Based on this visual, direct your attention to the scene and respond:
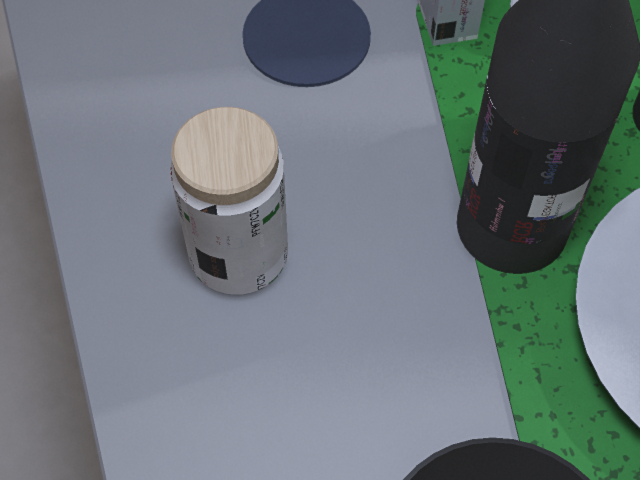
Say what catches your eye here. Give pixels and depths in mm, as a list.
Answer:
- coaster (306, 40): 797 mm

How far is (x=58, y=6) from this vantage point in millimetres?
819

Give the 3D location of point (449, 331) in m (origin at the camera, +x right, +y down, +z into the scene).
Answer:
(0.084, 0.059, 0.680)

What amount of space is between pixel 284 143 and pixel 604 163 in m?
0.227

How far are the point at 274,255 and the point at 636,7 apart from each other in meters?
0.366

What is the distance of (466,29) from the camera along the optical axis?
0.786 metres

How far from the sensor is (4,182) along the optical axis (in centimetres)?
164.4

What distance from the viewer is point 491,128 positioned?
1.948 feet

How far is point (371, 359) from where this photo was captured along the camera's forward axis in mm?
670

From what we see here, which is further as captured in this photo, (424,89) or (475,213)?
(424,89)

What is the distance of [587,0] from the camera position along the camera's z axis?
1.654ft

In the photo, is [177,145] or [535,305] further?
[535,305]

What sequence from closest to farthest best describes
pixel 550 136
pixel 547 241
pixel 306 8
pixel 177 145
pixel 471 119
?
pixel 550 136 → pixel 177 145 → pixel 547 241 → pixel 471 119 → pixel 306 8

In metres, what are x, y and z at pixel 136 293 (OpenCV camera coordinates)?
(-0.121, 0.035, 0.693)

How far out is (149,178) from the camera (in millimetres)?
739

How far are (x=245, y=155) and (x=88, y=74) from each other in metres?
0.241

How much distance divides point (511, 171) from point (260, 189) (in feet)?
0.473

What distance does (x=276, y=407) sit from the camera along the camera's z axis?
0.653 metres
